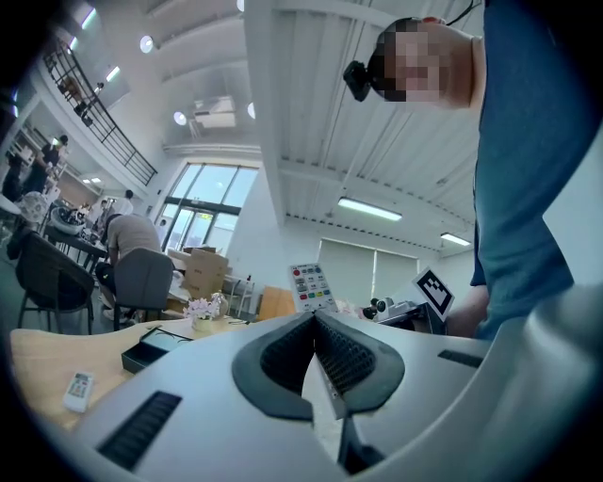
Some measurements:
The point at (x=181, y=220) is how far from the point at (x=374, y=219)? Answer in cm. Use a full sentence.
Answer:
The distance of the point at (x=374, y=219) from the point at (x=181, y=220) is about 595.6 centimetres.
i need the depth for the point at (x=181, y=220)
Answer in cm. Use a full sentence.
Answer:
Measured from the camera, the point at (x=181, y=220) is 383.3 centimetres away.
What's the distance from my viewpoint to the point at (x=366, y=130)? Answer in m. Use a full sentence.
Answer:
The range from the camera to the point at (x=366, y=130) is 1.331 metres.
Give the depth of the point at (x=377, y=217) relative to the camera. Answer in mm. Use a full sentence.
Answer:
The estimated depth of the point at (x=377, y=217) from the camera is 3374 millimetres.
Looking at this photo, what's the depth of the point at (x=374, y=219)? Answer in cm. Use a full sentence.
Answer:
Relative to the camera, the point at (x=374, y=219) sits at a depth of 351.3 centimetres.
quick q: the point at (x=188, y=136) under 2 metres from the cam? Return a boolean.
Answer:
False
